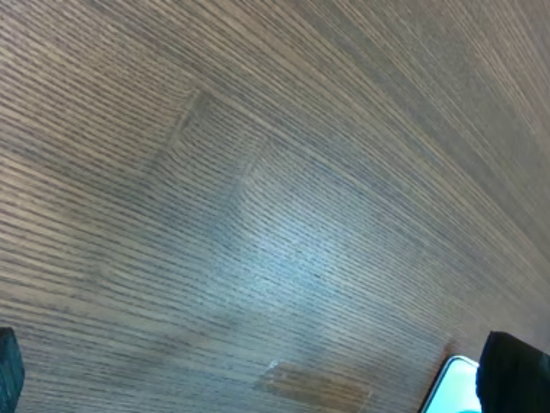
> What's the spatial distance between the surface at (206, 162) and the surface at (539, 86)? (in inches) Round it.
about 10 inches
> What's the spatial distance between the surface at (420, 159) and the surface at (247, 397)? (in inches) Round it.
about 6 inches
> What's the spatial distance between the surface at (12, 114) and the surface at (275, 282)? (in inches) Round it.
about 5 inches
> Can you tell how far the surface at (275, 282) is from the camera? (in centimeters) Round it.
about 22 centimeters
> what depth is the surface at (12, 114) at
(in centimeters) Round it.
about 14 centimeters
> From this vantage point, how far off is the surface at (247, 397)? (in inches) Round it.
about 9 inches
